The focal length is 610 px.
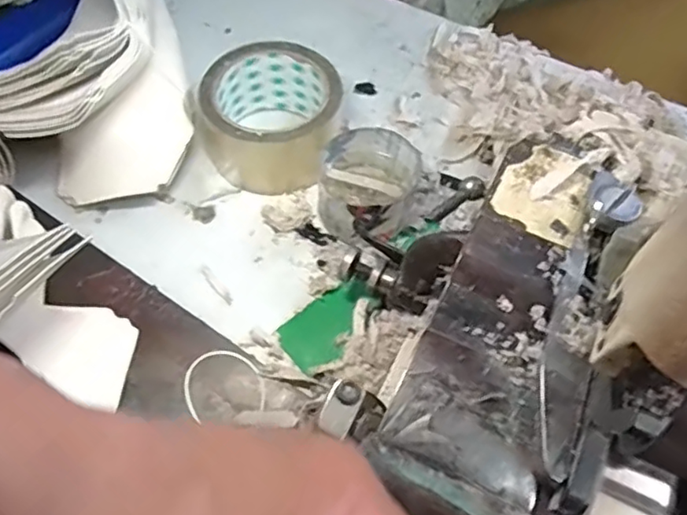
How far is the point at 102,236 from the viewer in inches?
16.97

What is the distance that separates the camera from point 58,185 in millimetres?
434

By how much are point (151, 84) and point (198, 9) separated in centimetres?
17.2

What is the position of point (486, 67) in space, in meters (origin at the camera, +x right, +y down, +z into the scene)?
(0.124, -0.165, 0.525)

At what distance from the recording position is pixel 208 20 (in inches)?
21.68

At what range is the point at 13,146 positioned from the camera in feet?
1.403

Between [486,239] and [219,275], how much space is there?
0.207 m

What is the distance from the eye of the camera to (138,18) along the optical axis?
1.275 feet

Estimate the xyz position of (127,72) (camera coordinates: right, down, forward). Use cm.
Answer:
(-13.6, -11.7, 37.7)

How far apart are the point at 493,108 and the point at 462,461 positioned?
325mm

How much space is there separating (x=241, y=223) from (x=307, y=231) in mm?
48

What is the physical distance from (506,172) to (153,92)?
260 mm

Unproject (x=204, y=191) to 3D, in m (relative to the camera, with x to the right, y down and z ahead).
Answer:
(-0.104, -0.049, 0.451)

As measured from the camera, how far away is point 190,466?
135mm

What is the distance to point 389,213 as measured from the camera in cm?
40.2

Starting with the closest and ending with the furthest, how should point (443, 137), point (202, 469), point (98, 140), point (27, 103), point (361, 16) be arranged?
point (202, 469) < point (27, 103) < point (98, 140) < point (443, 137) < point (361, 16)

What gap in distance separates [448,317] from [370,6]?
16.25 inches

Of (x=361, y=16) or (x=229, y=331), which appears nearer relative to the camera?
(x=229, y=331)

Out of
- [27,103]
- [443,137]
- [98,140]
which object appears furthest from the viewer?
[443,137]

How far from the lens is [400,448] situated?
0.752ft

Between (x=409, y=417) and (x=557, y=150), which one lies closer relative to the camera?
(x=409, y=417)

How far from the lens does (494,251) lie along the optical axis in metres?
0.273

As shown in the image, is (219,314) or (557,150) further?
(219,314)
